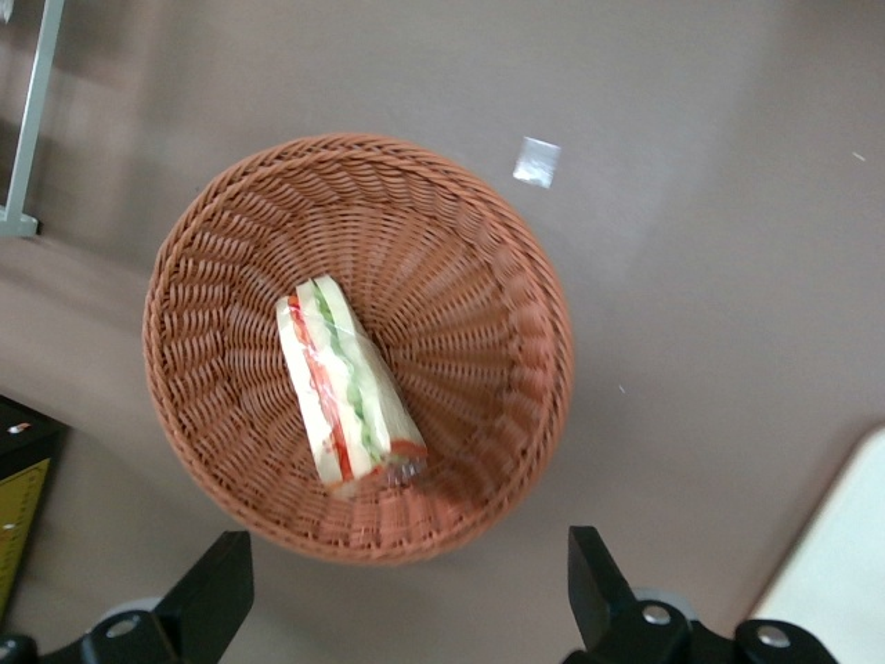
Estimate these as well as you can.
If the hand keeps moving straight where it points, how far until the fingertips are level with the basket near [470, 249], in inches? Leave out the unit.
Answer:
9.3
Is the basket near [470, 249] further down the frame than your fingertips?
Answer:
No
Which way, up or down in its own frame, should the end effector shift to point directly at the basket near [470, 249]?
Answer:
up
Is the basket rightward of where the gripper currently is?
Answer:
Yes
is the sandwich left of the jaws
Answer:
Yes
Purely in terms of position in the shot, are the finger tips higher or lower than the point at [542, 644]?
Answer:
Higher
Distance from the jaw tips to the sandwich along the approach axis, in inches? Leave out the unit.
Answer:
6.3
